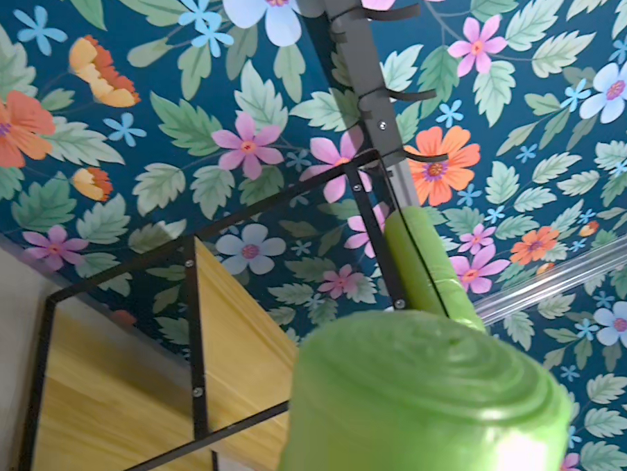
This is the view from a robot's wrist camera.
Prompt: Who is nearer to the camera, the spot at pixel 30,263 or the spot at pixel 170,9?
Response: The spot at pixel 170,9.

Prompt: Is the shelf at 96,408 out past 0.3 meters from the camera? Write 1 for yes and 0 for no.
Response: 1

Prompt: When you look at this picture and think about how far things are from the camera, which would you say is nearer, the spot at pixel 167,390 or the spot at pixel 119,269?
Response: The spot at pixel 119,269.

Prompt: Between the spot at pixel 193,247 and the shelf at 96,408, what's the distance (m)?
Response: About 0.19 meters.

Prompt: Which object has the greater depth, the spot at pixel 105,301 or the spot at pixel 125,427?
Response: The spot at pixel 105,301.

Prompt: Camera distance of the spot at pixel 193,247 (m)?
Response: About 0.48 meters.

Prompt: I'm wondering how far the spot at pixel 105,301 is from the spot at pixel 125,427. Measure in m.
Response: About 0.17 meters.

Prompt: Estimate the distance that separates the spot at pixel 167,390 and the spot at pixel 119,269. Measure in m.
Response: About 0.21 meters.

